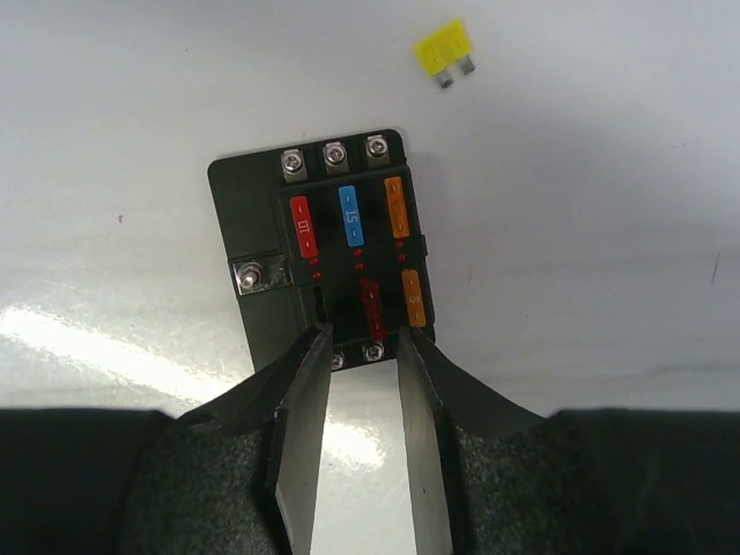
(1) Do you need to move left to be aligned with the small yellow fuse at (448, 46)?
Solution: No.
(2) To get my fingers lined up with the red fuse at (298, 202), which way and how far do I move sideways?
Solution: Left: 0.7 in.
